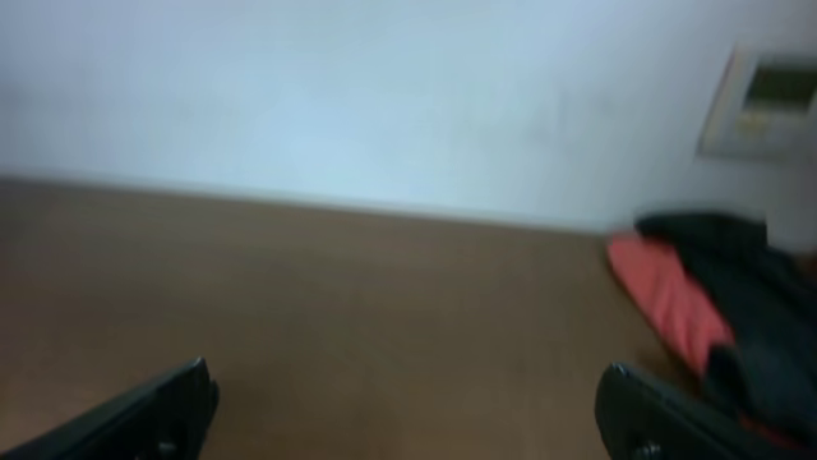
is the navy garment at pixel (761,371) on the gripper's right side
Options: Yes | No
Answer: Yes
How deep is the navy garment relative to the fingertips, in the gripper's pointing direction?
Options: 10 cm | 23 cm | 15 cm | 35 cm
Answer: 15 cm
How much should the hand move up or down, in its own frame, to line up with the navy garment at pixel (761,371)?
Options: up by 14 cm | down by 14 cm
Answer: down by 14 cm
